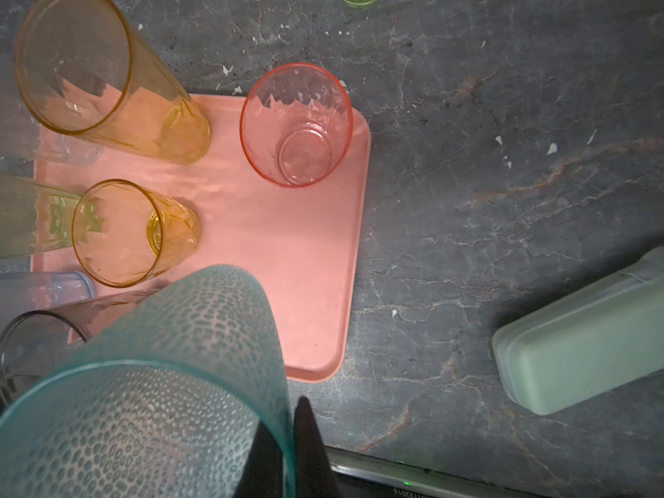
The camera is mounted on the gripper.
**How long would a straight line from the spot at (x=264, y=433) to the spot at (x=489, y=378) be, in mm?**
308 millimeters.

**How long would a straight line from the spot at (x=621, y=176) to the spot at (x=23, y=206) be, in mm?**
539 millimeters.

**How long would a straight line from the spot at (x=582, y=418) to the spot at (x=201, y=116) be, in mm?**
469 millimeters.

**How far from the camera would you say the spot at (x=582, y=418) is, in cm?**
31.6 centimeters.

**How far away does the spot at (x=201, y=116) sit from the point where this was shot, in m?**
0.264 meters.

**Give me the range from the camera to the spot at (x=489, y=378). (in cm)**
31.3 centimeters.

